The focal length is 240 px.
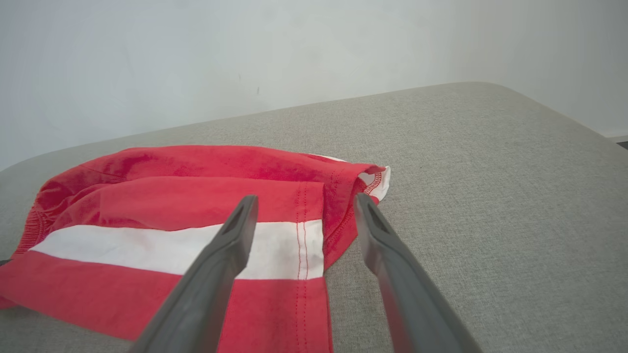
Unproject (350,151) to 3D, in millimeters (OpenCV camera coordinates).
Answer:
(40, -49, 270)

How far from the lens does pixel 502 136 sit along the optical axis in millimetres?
259

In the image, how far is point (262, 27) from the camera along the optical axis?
1.610ft

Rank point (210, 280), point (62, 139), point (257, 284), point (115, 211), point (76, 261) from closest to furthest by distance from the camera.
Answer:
point (210, 280) → point (257, 284) → point (76, 261) → point (115, 211) → point (62, 139)

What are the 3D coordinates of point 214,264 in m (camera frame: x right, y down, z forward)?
(-0.031, 0.022, 0.074)

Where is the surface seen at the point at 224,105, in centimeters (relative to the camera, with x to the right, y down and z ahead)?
(-22.3, -22.2, 58.9)

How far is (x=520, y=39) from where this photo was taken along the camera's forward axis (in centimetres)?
49.7

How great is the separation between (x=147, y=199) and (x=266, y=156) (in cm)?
10.8

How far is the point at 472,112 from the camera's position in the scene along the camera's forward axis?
312mm

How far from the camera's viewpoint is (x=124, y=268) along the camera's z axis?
171 mm

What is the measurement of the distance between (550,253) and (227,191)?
240 millimetres

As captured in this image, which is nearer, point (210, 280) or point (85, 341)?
point (210, 280)

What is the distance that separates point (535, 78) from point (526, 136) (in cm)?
46.1

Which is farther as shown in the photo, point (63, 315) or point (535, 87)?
point (535, 87)

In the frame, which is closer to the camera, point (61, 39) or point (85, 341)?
point (85, 341)

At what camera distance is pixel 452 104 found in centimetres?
33.7

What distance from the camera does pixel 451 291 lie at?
151 millimetres

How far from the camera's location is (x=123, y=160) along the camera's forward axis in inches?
9.51

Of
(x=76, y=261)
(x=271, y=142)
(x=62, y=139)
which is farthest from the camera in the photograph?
(x=62, y=139)

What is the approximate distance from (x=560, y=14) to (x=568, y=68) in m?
0.132

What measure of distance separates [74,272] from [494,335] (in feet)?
0.952

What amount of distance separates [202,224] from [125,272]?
0.206 ft

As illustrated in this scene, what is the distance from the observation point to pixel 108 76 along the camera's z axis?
0.543 meters
